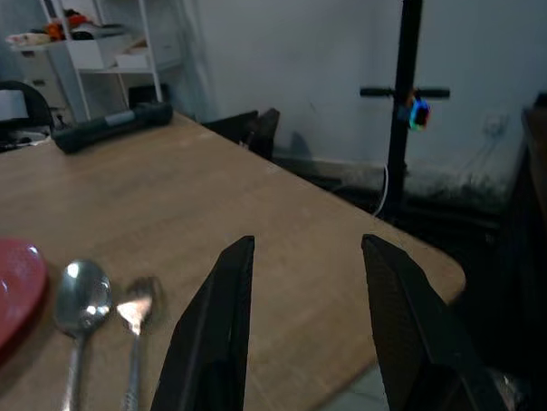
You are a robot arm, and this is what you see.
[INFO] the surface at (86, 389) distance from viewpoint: 8.8 inches
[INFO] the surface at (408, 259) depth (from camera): 3.5 inches
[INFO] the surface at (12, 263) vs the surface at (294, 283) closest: the surface at (294, 283)
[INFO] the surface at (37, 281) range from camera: 11.9 inches
